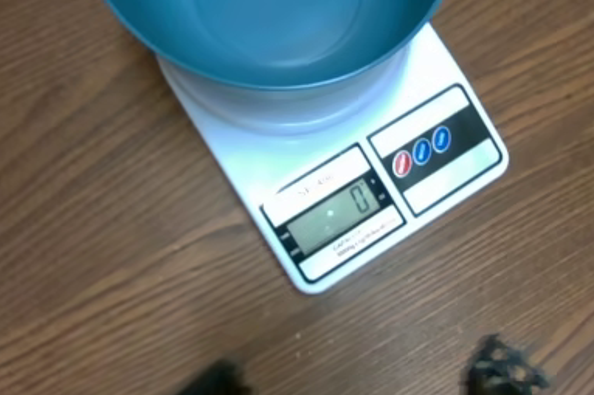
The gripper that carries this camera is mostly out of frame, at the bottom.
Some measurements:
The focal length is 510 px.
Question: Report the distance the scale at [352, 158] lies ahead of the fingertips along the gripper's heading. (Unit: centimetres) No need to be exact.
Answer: 20

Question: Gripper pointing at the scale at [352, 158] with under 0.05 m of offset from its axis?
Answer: yes

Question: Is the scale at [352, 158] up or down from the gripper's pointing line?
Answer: down

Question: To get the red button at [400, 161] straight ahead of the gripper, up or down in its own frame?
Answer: down

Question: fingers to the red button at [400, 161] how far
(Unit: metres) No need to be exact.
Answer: 0.21

